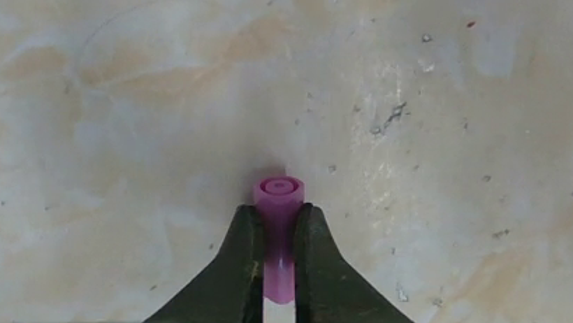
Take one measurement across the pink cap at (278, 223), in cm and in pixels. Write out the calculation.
Physical span ≈ 3.2 cm
Endpoints: (278, 176), (278, 302)
Span in pixels = 302 - 176 = 126 px
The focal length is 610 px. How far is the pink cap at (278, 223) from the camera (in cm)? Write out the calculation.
Distance from the camera = focal length * physical span / span in pixels = 610 * 3.2 / 126 = 15.5 cm
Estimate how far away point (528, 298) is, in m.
0.179
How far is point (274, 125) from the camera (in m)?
0.149
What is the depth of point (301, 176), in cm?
15.4
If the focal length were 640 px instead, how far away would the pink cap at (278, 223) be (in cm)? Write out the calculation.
Distance from the camera = focal length * physical span / span in pixels = 640 * 3.2 / 126 = 16.3 cm
